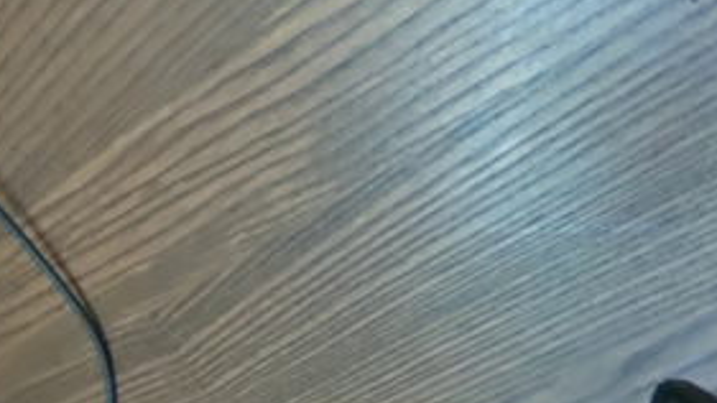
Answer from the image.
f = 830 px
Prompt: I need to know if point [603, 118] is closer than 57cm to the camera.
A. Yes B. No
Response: A

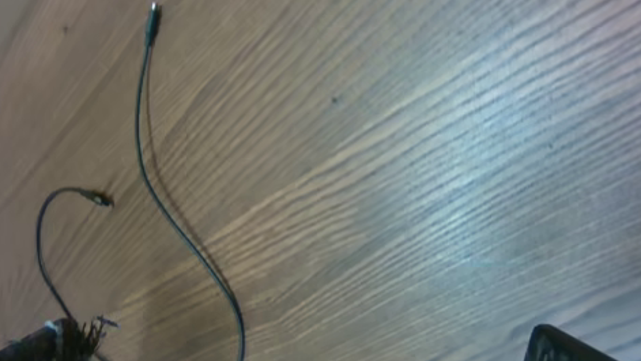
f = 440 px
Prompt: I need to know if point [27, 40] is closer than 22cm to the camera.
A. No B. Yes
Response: A

